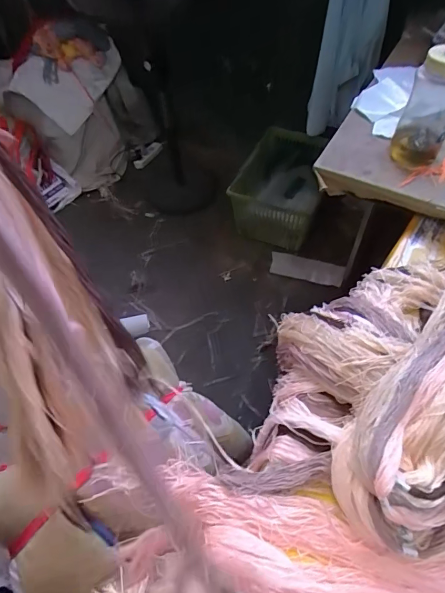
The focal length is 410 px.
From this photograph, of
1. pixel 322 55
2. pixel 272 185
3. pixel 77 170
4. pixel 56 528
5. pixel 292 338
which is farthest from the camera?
pixel 77 170

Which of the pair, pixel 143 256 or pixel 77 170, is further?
pixel 77 170

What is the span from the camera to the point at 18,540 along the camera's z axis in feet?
2.153

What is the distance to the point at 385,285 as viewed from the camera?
2.091ft

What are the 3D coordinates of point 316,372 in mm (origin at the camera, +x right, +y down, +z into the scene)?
(121, 98, 531)

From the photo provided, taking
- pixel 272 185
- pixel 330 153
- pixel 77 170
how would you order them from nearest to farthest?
pixel 330 153 → pixel 272 185 → pixel 77 170

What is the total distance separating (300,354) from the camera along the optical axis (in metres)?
0.558

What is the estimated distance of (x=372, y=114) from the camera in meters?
0.843

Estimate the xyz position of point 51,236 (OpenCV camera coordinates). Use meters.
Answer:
(-0.199, -0.071, 0.473)

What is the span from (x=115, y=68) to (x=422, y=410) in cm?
171.4

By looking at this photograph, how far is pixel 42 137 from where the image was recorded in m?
1.667

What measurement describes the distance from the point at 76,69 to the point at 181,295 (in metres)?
1.004

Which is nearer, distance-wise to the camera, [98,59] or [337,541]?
[337,541]

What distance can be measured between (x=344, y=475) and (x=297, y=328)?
0.646 ft

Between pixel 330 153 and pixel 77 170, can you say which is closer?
pixel 330 153

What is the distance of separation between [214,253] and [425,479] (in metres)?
1.151

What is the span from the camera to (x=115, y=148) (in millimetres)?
1651

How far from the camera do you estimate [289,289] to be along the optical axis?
1.420m

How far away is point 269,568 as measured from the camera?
426mm

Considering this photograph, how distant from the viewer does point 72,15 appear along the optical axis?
1363 mm

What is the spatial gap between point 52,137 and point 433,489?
1740mm

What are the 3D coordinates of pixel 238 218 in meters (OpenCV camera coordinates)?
(0.056, -0.283, 1.441)

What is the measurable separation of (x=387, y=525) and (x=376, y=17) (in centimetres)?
135.1
